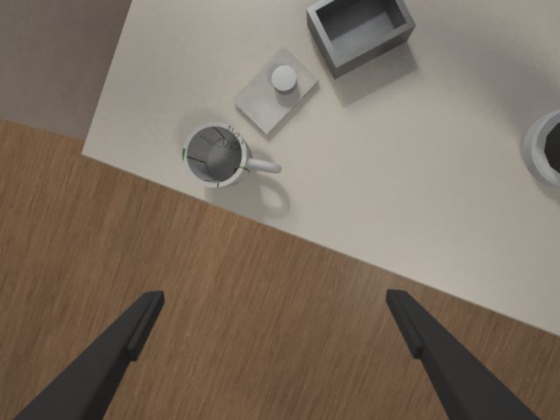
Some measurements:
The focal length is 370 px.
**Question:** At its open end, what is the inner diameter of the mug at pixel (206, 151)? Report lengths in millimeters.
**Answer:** 60

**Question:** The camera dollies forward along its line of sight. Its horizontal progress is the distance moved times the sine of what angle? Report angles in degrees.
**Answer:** 6

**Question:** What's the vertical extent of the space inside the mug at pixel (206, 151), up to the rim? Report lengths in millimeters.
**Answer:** 62

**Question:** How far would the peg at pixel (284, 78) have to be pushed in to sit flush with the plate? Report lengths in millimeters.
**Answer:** 17

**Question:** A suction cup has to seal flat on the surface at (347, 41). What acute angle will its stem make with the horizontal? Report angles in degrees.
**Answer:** 90

